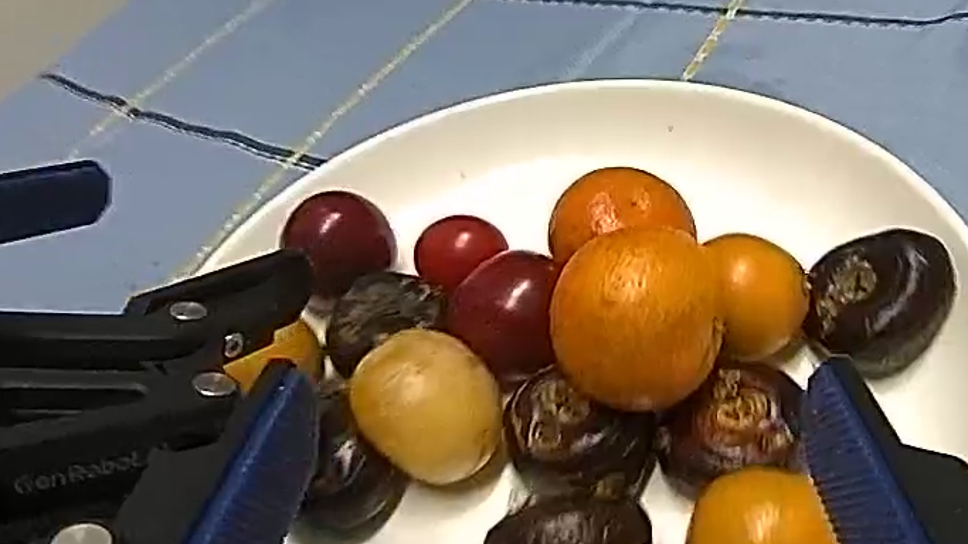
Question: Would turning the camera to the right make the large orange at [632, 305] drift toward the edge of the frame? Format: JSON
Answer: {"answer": "no"}

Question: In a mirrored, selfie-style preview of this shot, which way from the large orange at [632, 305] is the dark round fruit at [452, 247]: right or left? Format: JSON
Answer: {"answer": "right"}

